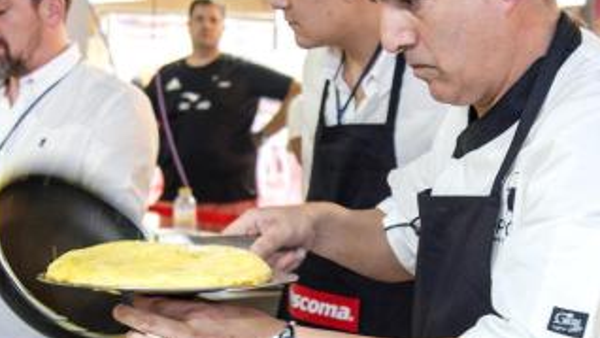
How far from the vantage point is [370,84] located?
2.42 meters

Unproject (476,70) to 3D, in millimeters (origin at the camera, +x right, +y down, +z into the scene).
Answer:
(218, -121, 1502)

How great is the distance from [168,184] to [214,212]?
495 mm

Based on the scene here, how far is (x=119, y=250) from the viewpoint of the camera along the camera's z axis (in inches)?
62.7

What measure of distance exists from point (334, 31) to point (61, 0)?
79 centimetres

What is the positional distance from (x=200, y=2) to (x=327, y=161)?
3.70 m

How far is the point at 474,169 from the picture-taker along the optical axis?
1.59 metres

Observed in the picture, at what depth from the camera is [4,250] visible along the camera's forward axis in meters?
1.74

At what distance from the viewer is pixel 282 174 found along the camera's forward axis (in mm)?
9162

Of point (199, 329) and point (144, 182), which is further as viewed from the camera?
point (144, 182)

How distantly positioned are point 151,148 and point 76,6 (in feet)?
6.77

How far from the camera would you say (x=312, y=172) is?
8.43ft

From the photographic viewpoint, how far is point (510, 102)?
155 centimetres

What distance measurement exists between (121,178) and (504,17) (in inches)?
52.1

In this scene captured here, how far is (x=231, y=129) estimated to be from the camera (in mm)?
5956

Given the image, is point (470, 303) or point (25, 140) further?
point (25, 140)

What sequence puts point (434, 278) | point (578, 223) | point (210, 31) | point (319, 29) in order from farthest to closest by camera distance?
point (210, 31) > point (319, 29) > point (434, 278) > point (578, 223)

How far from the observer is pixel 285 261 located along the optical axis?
2075 mm

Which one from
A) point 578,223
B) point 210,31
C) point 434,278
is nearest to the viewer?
point 578,223

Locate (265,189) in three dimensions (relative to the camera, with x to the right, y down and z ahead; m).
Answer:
(-0.27, 0.16, 9.19)

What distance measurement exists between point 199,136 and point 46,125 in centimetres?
320

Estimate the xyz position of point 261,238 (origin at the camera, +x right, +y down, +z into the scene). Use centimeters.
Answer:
(-6, 12, 199)

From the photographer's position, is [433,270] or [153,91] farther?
[153,91]
